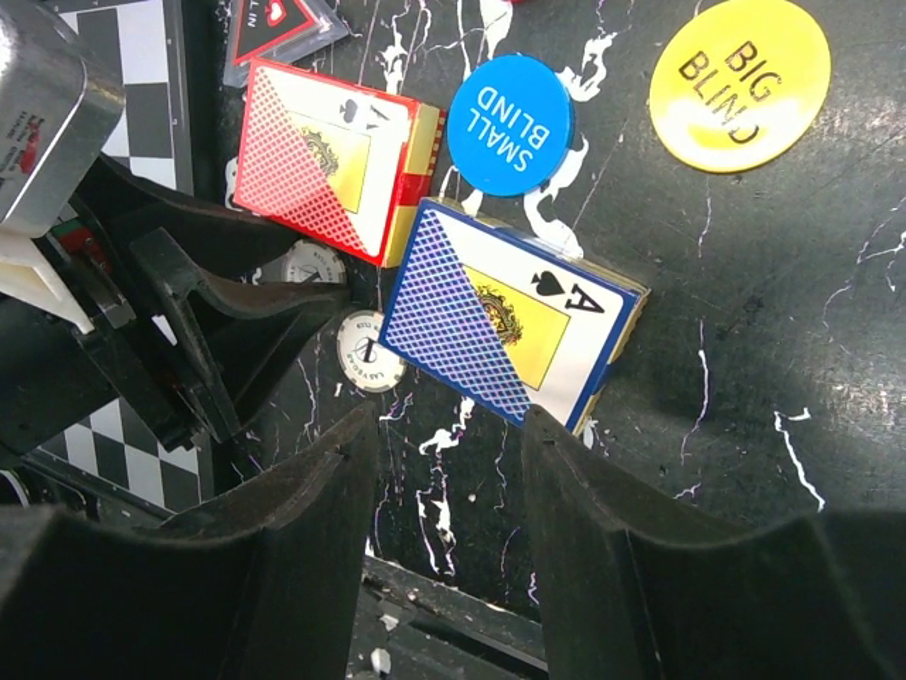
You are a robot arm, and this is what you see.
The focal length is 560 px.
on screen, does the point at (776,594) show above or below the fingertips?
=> Below
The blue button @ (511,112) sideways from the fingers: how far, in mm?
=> 23 to the right
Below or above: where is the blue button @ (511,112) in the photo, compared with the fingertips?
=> Above
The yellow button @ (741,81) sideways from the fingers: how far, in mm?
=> 89 to the right
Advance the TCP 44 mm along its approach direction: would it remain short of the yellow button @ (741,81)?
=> Yes
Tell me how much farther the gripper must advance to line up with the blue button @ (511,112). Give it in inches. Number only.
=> 4.6
